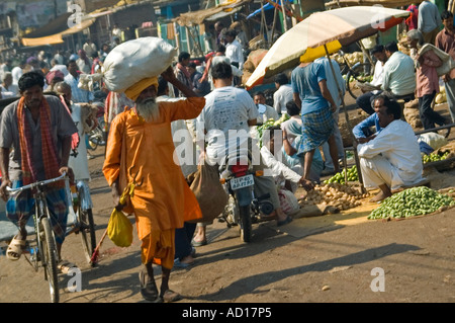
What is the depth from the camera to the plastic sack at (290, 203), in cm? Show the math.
Opposite edges: (284, 189), (292, 214)
True size parallel to the image plane ≈ 30.8 cm
Apparent size = √((292 − 284)² + (214 − 189)²) = 26 px
Focal length ≈ 1190 px
Depth = focal length × true size / apparent size = 1190 × 30.8 / 26 = 1409.7 cm
